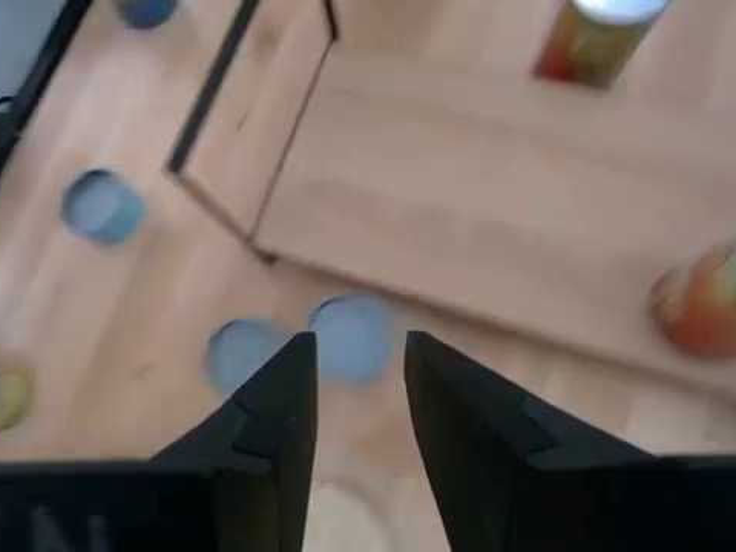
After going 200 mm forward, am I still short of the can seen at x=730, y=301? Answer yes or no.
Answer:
no
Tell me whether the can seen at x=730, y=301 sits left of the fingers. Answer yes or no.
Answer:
no
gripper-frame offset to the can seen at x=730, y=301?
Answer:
right by 197 mm, down by 44 mm, forward by 134 mm
